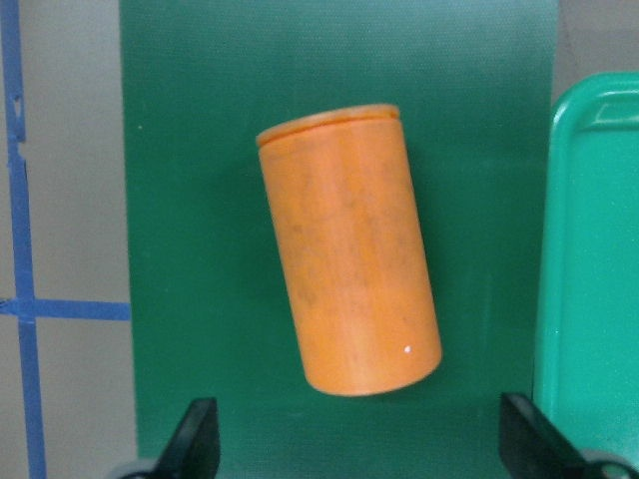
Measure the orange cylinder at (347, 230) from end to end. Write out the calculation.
Physical size ≈ 8.2 cm
Endpoints: (324, 113), (380, 392)
Size in pixels = √((380 − 324)² + (392 − 113)²) = 285 px
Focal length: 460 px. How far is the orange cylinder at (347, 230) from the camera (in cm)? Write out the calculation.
Distance = focal length × physical size ÷ size in pixels = 460 × 8.2 ÷ 285 = 13.2 cm
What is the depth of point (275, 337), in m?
0.178
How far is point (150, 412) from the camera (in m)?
0.183
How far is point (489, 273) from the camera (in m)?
0.169
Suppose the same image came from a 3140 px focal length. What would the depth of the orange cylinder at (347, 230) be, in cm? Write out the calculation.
Distance = focal length × physical size ÷ size in pixels = 3140 × 8.2 ÷ 285 = 90.3 cm
